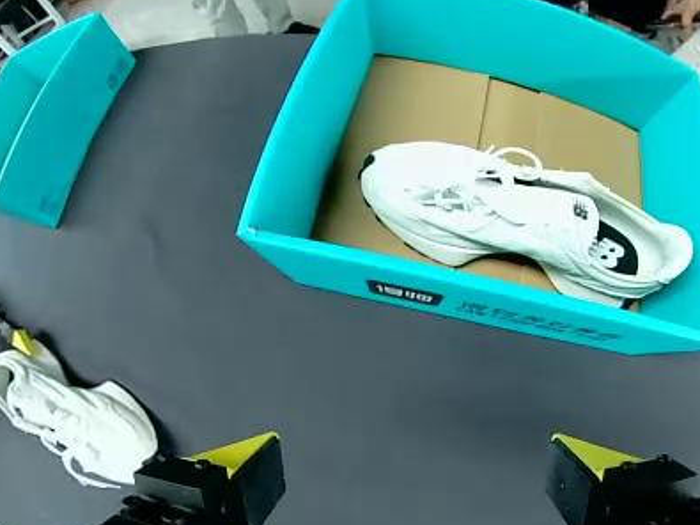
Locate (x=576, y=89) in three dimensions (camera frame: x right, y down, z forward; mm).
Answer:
(254, -216, 348)

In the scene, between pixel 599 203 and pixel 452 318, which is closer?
pixel 599 203

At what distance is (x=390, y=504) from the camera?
298mm

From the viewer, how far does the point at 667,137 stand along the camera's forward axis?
0.941 feet

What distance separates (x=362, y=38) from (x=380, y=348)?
0.324 metres

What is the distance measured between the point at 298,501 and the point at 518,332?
0.897ft

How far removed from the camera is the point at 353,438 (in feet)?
1.045

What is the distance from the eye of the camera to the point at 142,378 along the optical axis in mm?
360

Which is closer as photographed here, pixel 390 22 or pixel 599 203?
pixel 599 203

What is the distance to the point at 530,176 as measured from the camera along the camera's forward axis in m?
0.261

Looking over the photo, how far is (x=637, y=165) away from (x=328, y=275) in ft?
1.265

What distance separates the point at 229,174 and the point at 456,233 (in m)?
0.262

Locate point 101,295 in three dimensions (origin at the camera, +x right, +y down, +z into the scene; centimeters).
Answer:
(-31.6, 3.0, 39.3)

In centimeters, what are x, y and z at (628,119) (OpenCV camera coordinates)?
(33.2, -19.4, 34.5)

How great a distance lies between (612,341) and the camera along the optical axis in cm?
25.7

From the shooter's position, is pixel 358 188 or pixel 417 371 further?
pixel 358 188

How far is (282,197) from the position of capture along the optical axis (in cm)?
27.3

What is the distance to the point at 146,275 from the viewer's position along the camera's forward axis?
38.8 centimetres

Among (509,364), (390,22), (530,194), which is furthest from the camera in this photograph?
(390,22)

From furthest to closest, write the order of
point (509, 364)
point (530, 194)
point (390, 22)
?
point (390, 22) > point (509, 364) > point (530, 194)

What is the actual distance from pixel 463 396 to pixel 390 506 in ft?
0.426

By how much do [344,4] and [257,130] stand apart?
7.18 inches

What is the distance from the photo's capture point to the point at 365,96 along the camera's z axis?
401mm
